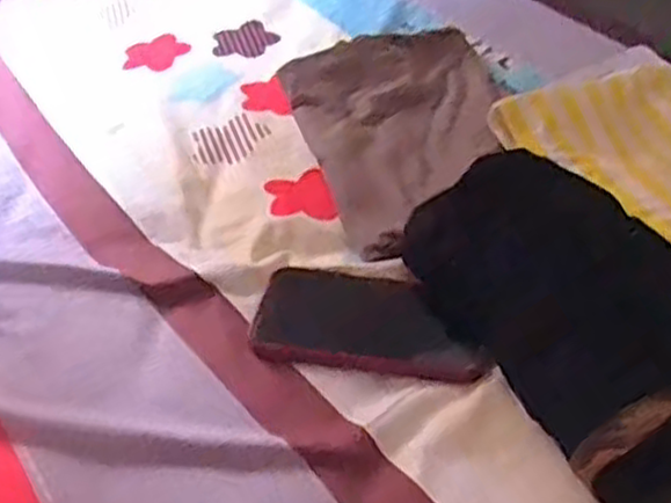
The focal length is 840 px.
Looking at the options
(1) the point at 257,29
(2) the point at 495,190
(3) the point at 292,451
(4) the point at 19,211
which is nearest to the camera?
(3) the point at 292,451

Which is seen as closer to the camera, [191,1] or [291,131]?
[291,131]

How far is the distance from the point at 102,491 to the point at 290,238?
229mm

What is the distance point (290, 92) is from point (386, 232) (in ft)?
0.63

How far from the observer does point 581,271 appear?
545 millimetres

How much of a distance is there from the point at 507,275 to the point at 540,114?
139 mm

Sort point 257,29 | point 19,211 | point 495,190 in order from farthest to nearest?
point 257,29 → point 19,211 → point 495,190

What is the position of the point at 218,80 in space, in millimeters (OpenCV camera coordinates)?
(-106, -155, 794)

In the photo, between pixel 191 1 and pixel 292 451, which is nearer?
pixel 292 451

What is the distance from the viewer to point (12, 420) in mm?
553

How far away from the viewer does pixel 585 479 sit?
0.47m

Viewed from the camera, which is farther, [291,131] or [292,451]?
[291,131]

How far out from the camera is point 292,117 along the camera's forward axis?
741 millimetres

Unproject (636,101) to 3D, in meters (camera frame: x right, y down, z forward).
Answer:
(0.234, -0.116, 0.655)

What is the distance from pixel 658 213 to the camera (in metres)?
0.55

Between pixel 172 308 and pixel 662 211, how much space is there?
0.34m

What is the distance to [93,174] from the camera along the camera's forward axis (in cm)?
72.2

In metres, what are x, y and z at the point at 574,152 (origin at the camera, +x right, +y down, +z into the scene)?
(0.175, -0.072, 0.616)

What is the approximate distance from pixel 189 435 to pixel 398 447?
0.13m

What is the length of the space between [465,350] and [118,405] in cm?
23.2

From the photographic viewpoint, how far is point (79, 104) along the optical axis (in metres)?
0.79

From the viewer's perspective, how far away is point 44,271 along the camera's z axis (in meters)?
0.63

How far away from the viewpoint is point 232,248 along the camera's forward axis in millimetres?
638
